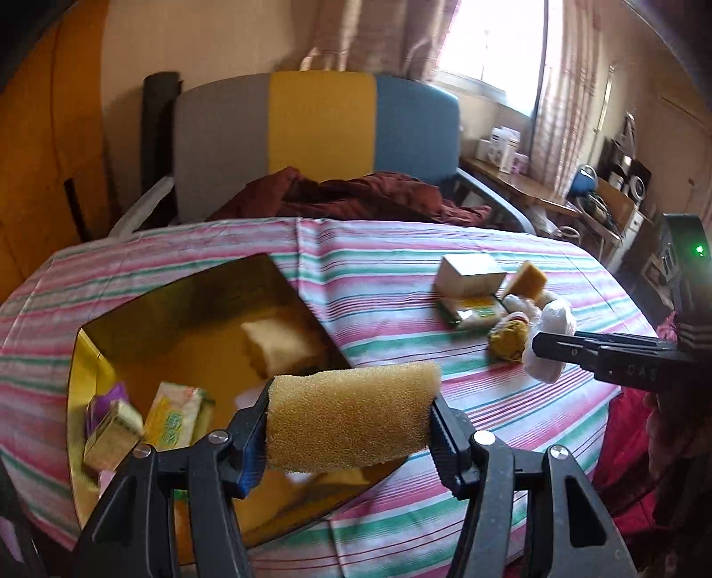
[request] Quick one: depth of the gold open box seen at 187,311? Answer in a sentence.
[reply] Relative to the camera, the gold open box seen at 187,311 sits at a depth of 30.5 cm.
[request] From the camera, how far is the tricolour armchair seen at 316,128? Answer in a sentence.
[reply] The tricolour armchair seen at 316,128 has a depth from the camera of 80.5 cm.
[request] Looking at this photo, is the spot at 301,531 or the cream carton seen at 470,274 farther from where the picture was taken? Answer in a sentence.
[reply] Given the spot at 301,531 and the cream carton seen at 470,274, the farther one from the lens is the cream carton seen at 470,274.
[request] Pick the farther one: the ball seen at 556,319 or the green-yellow packet seen at 472,309. Answer in a sentence.
[reply] When the ball seen at 556,319 and the green-yellow packet seen at 472,309 are compared by camera distance, the farther is the green-yellow packet.
[request] From this vantage point, how far off is the orange sponge block seen at 529,280? Answer in a sentence.
[reply] The orange sponge block seen at 529,280 appears at a camera distance of 33.8 cm.
[request] How far away does the yellow sponge roll seen at 352,413 sit from the point where this was shot? Answer in a sentence.
[reply] In this image, the depth of the yellow sponge roll seen at 352,413 is roughly 9.4 cm.
